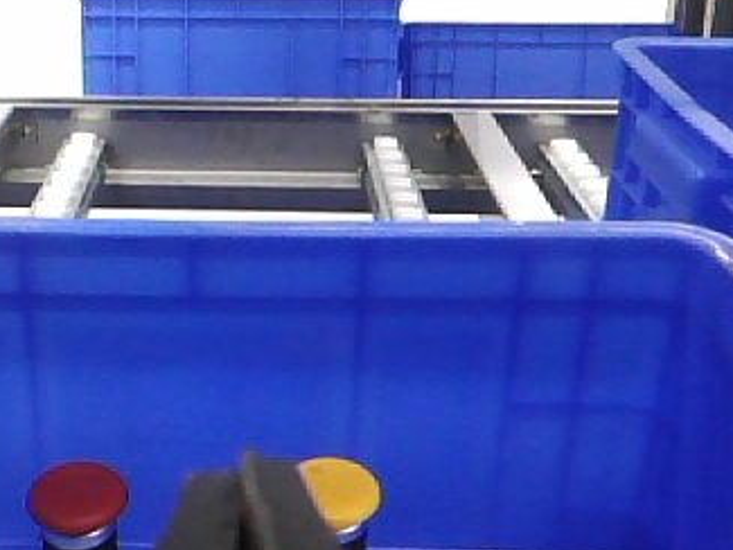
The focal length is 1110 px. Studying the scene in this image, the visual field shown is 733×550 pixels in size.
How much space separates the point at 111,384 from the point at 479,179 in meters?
0.689

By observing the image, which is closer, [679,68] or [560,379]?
[560,379]

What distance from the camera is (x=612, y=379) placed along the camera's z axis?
0.490m

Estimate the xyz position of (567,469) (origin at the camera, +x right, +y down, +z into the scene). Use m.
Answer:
(0.087, 0.085, 0.507)

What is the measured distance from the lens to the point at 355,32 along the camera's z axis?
4.918 feet

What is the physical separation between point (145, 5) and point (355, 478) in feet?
3.764

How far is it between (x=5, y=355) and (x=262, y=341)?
0.358 ft

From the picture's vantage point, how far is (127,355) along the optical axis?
46.1 cm

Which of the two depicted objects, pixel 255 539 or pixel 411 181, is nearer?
pixel 255 539

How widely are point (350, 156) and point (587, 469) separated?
2.234 ft

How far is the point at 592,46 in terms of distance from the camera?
1.889 meters

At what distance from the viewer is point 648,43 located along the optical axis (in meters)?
0.779

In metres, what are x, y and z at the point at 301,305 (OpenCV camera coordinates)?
(-0.027, 0.013, 0.459)

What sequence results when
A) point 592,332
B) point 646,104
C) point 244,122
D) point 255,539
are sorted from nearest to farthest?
point 255,539, point 592,332, point 646,104, point 244,122

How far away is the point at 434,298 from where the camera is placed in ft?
1.522

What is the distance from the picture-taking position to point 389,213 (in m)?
0.965

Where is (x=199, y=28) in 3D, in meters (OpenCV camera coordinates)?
(-0.223, -0.332, 1.471)

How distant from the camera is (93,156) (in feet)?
3.456

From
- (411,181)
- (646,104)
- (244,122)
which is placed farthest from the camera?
(244,122)

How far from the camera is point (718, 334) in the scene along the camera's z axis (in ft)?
1.472

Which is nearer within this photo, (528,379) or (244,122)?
(528,379)

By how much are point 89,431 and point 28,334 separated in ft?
0.176

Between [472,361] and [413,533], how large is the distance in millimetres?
91
